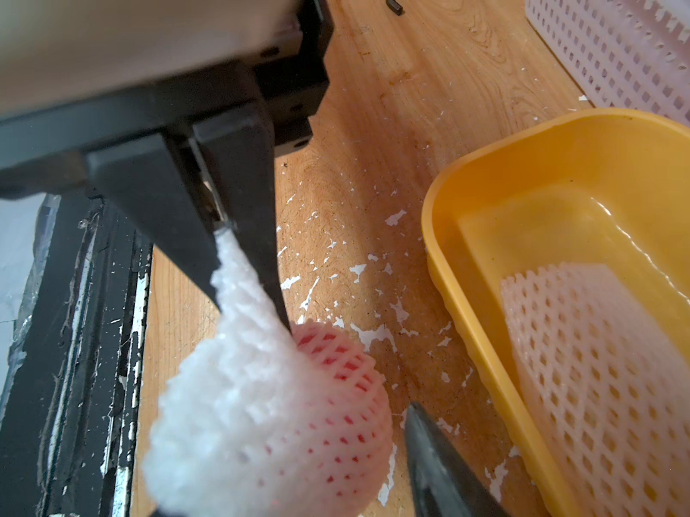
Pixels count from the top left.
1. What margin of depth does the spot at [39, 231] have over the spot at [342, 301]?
Looks like 0.066 metres.
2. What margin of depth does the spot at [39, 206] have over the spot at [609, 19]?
Looks like 0.088 metres.
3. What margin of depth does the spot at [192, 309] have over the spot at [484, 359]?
Looks like 0.097 metres.
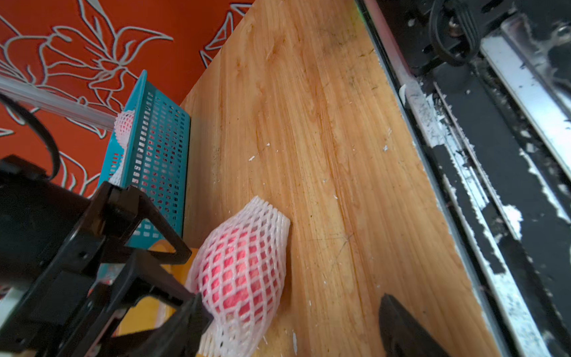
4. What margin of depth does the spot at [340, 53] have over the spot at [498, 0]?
Looks like 0.092 metres.
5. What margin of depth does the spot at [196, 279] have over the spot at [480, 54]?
Looks like 0.036 metres.
